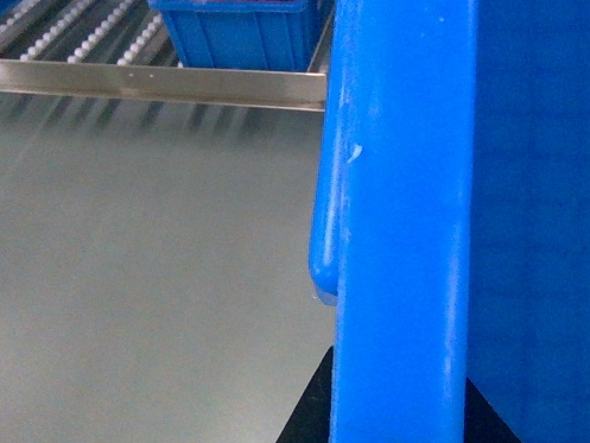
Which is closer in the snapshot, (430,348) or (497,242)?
(430,348)

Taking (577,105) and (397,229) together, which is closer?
(397,229)

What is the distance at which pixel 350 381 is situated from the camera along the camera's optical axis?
0.060 metres

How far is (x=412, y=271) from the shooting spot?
6.1 cm

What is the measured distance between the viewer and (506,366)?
7.58 inches

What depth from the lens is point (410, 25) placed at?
67 millimetres

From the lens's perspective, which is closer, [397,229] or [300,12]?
[397,229]

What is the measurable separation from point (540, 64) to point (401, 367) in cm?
21.3

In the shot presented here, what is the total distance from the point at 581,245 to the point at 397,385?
17.7 cm

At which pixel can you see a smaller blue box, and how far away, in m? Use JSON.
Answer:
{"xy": [245, 13], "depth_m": 1.092}

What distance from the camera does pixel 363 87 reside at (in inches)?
2.64

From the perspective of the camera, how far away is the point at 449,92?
0.065m

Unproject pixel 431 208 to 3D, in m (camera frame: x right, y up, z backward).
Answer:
(0.018, 0.002, -0.061)

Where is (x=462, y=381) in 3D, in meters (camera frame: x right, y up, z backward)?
(0.021, -0.020, -0.058)

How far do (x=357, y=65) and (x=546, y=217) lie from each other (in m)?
0.171

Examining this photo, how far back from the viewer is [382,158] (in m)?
0.064

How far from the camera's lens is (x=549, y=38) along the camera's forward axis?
223 mm

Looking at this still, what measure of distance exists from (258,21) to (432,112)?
3.702ft
